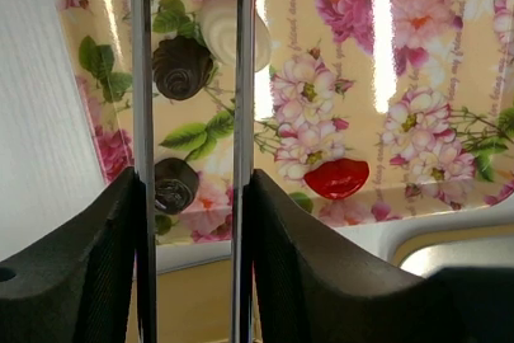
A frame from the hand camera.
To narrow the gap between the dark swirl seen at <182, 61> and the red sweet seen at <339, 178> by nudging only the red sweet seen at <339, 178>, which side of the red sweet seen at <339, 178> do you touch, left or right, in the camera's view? Right
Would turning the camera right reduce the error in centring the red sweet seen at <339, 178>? Yes
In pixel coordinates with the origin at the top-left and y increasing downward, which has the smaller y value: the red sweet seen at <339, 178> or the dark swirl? The dark swirl
